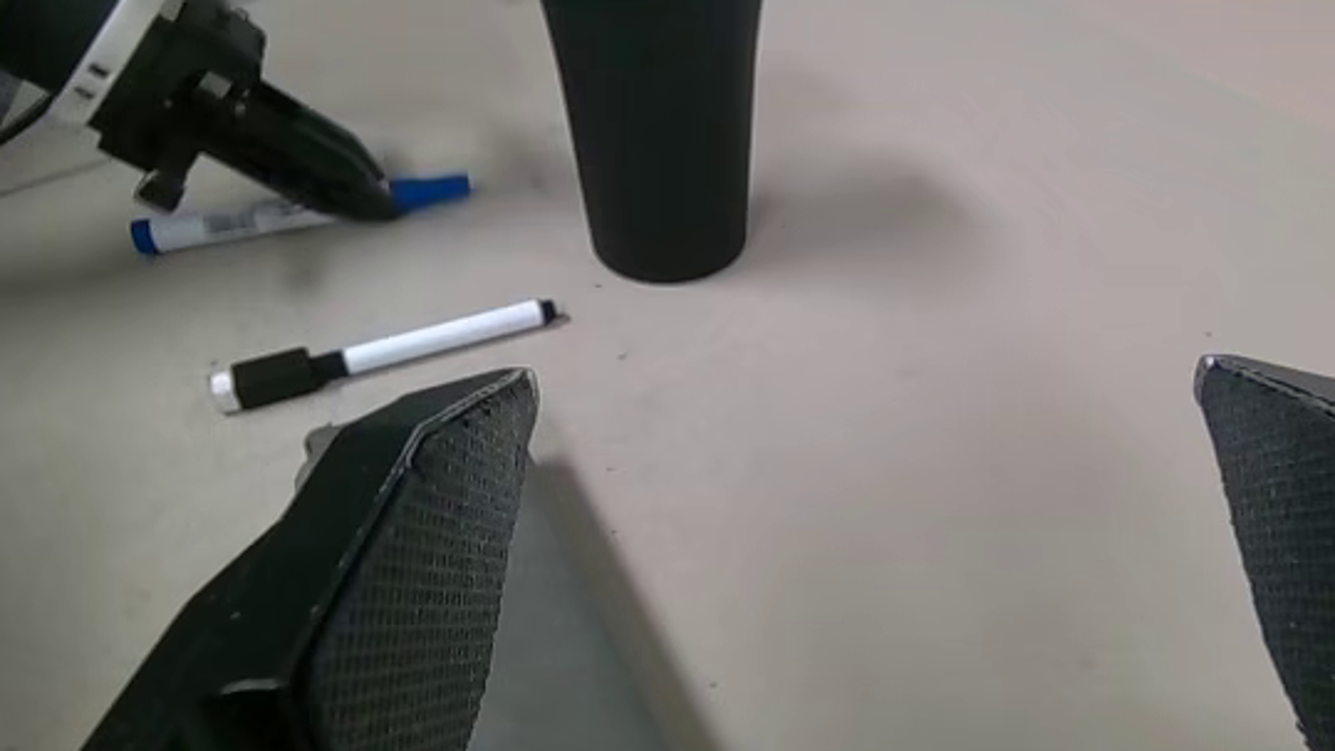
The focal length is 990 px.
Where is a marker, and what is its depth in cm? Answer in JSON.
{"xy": [293, 373], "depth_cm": 30.4}
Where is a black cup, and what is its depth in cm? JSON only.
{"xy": [650, 167], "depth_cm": 33.4}
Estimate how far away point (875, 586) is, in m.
0.250
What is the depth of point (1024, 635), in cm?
23.7
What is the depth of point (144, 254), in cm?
37.5
